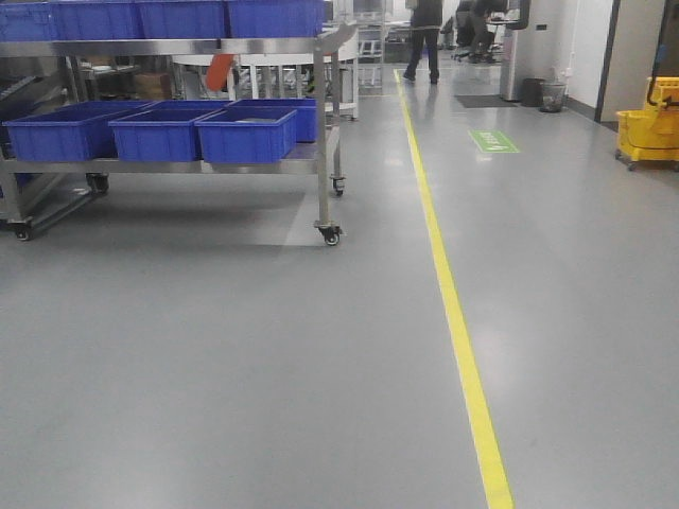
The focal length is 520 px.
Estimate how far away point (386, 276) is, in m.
2.165
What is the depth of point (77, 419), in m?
1.393
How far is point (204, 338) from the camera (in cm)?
174.4
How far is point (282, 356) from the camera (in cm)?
162.9
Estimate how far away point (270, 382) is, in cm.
150.2
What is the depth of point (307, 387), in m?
1.493
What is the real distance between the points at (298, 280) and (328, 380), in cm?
63.3
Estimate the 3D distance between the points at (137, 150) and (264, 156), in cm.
56.9
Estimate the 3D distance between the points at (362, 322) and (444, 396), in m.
0.441
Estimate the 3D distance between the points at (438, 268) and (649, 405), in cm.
92.5
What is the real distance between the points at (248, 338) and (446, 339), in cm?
64.4
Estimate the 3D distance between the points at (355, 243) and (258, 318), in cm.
77.6
